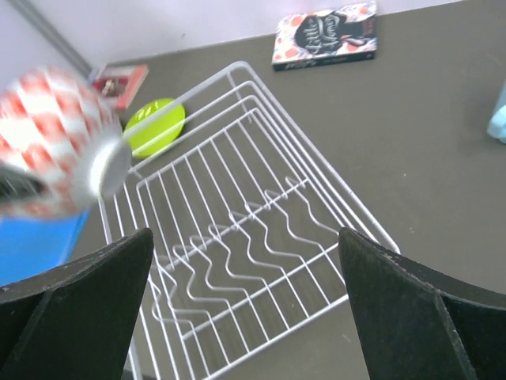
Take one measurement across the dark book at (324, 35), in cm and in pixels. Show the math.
Real span ~ 19.5 cm
Edges: (275, 42), (375, 29)
Apparent span = sqrt((375 - 275)**2 + (42 - 29)**2) = 101 px
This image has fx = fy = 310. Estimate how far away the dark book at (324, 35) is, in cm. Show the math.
Depth = focal length * real span / apparent span = 310 * 19.5 / 101 = 59.9 cm
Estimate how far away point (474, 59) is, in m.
0.51
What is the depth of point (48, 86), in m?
0.20
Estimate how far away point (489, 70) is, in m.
0.49
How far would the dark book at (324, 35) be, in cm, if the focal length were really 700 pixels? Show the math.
Depth = focal length * real span / apparent span = 700 * 19.5 / 101 = 135.1 cm
